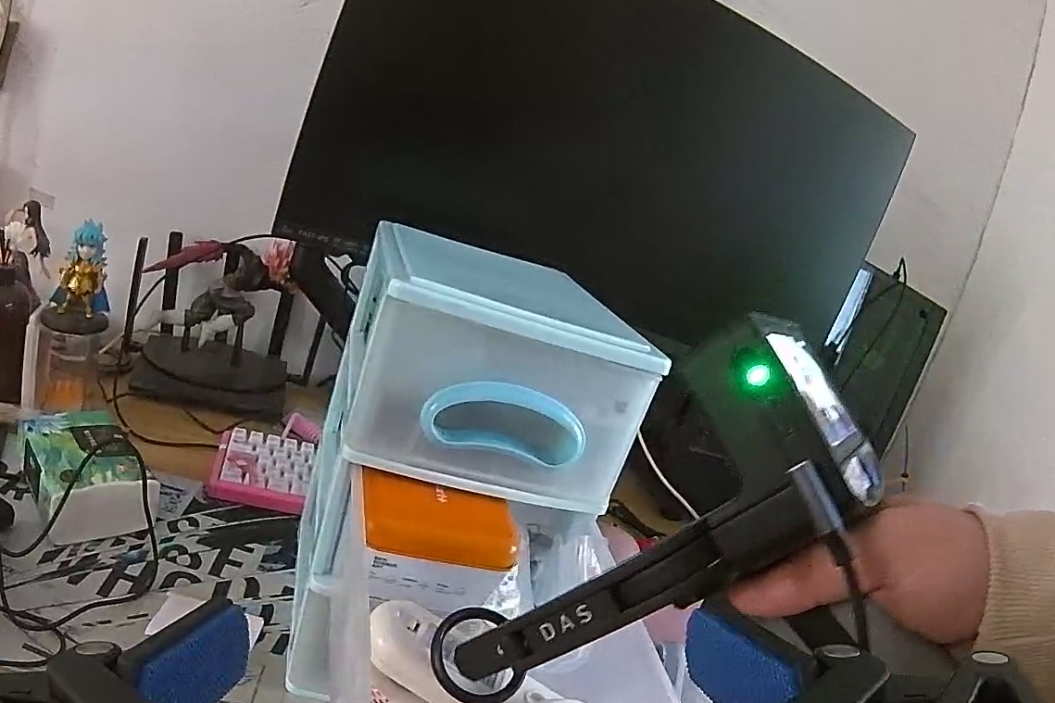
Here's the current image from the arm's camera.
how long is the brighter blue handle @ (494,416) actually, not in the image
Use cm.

9

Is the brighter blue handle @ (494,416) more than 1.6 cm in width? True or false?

true

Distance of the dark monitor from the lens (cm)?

54

